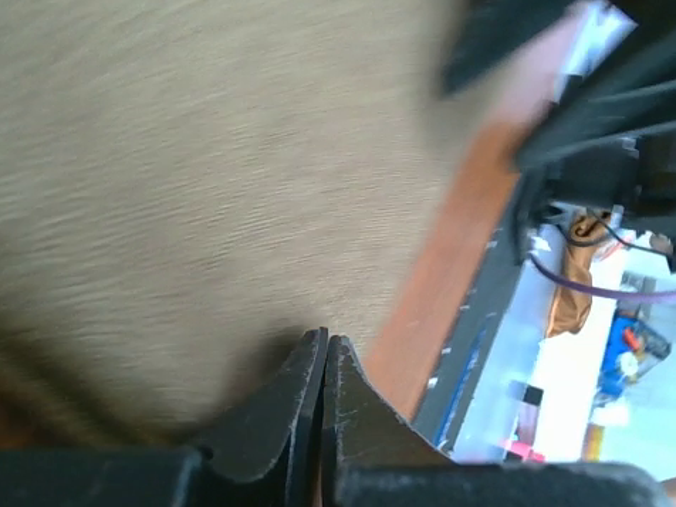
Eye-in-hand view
From the viewpoint of this photo, the spot at column 264, row 2 is 0.116 m away.
The distance from the camera to the spot at column 68, row 408 is 0.098 m.
The estimated depth of the spot at column 137, row 54 from the camera is 0.092 m.
The spot at column 351, row 354 lies at roughly 0.123 m from the camera.
From where the picture was taken, the spot at column 179, row 315 is about 0.115 m away.
The spot at column 649, row 392 sits deeper in the scene than the spot at column 425, row 54, by 2.669 m.
